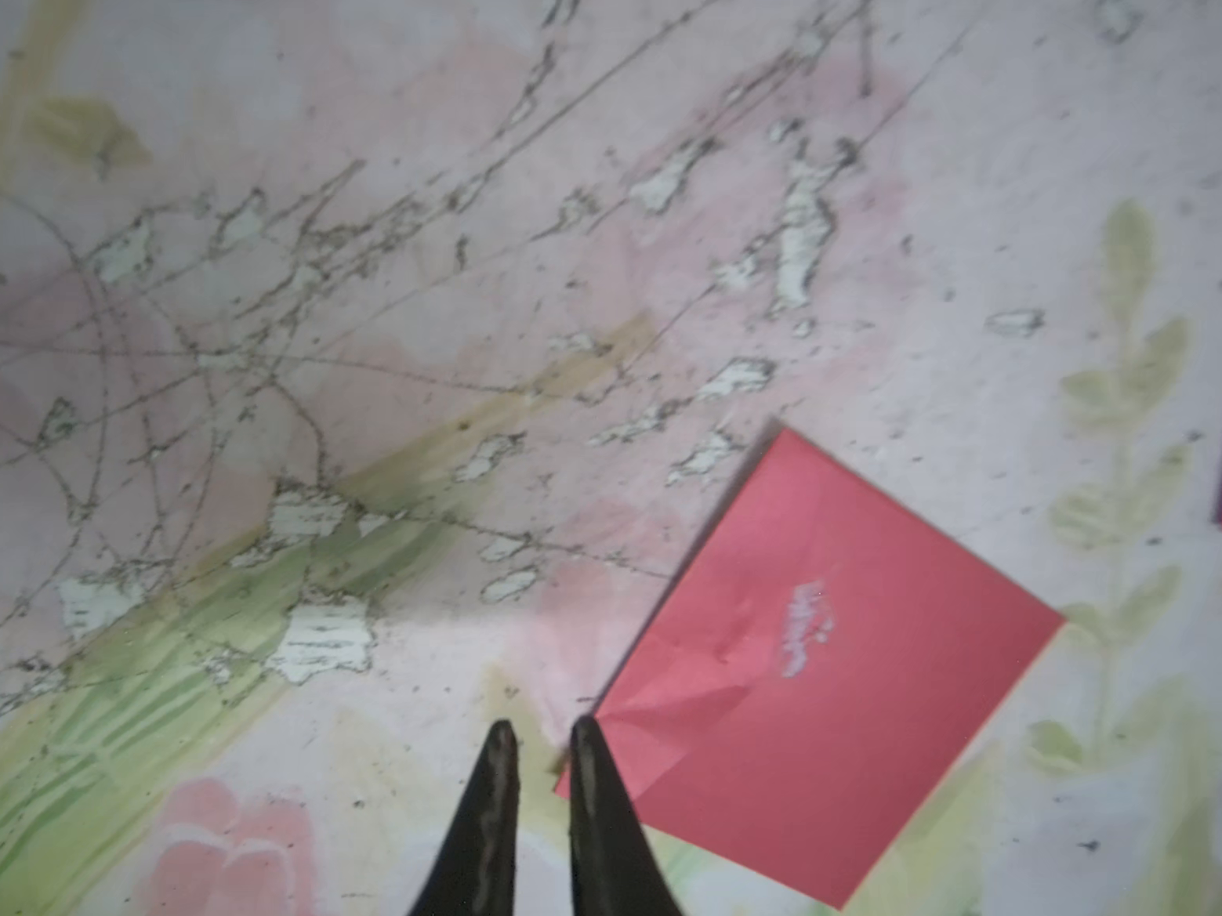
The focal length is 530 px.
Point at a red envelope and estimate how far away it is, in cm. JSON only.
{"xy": [839, 642], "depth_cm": 14.7}
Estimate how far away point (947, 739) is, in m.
0.157
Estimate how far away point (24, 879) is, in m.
0.140
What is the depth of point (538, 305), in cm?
11.9
